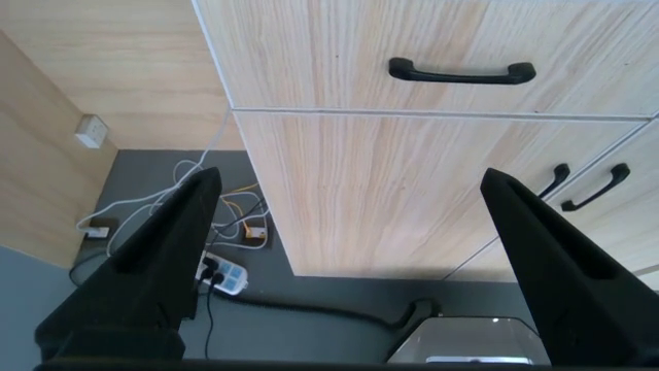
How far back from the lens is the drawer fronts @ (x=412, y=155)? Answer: About 17.5 inches.
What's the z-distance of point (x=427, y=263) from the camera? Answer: About 33.9 inches.
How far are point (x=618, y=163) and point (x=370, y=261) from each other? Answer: About 20.8 inches.
